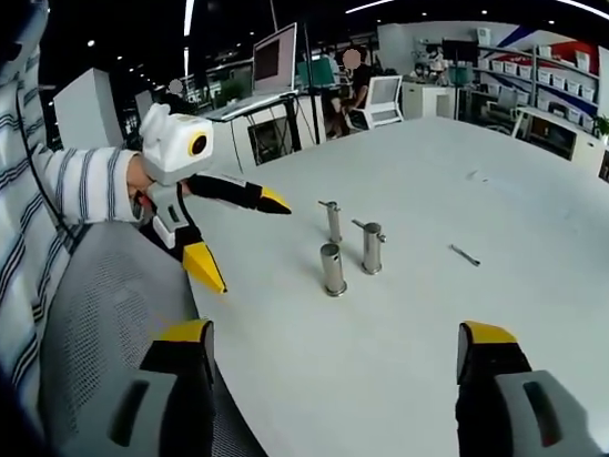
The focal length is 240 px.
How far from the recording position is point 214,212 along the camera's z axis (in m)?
0.469

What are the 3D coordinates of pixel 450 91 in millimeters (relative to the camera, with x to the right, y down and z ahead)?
(2253, -2159, 2697)

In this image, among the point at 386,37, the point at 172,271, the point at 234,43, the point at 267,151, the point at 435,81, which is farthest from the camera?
the point at 386,37

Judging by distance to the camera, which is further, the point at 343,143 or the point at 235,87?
the point at 235,87

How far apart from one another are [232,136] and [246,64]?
3.483 meters

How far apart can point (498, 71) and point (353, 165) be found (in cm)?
520.0

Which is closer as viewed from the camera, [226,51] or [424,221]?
[424,221]

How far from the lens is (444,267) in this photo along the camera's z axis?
0.840 feet

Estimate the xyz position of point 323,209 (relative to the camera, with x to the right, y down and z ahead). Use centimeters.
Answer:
(3.3, -3.4, 41.0)

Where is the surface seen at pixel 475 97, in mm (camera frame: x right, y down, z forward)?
(3369, -2648, 3232)

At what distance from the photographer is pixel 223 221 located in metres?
0.436

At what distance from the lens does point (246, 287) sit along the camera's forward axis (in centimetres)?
29.3

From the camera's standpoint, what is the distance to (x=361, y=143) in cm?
67.2

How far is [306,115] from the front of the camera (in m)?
1.952

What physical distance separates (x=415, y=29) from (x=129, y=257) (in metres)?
6.216

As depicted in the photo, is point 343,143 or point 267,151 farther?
point 267,151

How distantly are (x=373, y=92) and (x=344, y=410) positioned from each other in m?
2.206

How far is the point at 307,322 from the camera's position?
0.783 feet

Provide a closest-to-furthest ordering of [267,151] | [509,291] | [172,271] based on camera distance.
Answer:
[509,291] < [172,271] < [267,151]

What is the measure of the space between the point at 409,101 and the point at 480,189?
3.228 meters

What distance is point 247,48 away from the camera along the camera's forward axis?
3.791 meters

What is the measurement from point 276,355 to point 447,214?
0.328 m

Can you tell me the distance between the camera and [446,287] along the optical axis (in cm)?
23.2
